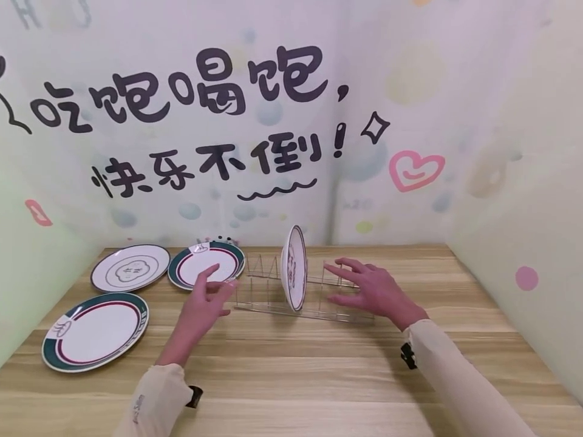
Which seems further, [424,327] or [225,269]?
[225,269]

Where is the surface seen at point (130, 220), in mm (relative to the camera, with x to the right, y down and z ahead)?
(-440, 5, 759)

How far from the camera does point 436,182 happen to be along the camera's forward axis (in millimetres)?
752

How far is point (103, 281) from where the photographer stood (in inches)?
27.38

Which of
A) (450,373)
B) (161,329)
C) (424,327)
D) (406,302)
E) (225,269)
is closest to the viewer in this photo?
(450,373)

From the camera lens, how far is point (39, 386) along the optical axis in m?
0.451

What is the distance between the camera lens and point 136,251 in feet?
2.617

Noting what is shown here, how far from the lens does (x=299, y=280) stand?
67.2 cm

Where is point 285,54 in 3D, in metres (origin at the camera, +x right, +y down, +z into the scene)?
(-0.012, -0.333, 0.536)

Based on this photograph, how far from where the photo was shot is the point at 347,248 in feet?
2.881

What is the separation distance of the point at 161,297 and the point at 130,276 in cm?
12.4

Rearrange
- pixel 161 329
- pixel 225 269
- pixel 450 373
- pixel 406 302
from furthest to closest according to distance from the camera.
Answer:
pixel 225 269 > pixel 161 329 > pixel 406 302 > pixel 450 373

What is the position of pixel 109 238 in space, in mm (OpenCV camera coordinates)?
(-522, 64, 790)

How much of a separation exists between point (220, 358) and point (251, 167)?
1.464 ft

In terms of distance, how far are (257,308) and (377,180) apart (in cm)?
45.0

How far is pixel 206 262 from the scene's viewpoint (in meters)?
0.766

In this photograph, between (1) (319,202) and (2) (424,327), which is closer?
(2) (424,327)

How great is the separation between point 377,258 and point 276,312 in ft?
1.076

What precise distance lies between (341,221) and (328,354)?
1.285ft

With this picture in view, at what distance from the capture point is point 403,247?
86.3cm

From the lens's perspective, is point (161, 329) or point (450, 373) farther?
point (161, 329)

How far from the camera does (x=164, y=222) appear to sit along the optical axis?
775 millimetres

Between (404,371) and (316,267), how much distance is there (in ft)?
1.013
